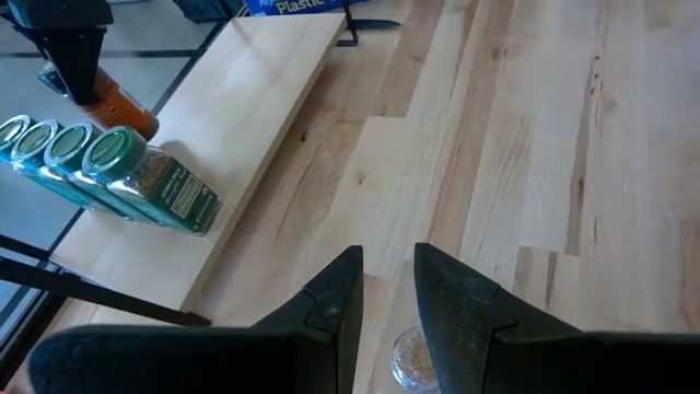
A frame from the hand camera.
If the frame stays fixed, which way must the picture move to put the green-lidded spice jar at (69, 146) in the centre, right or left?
right

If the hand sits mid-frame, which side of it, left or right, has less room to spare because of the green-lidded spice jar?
left

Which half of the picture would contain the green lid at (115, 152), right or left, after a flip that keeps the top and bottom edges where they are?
right

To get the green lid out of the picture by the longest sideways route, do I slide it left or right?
right

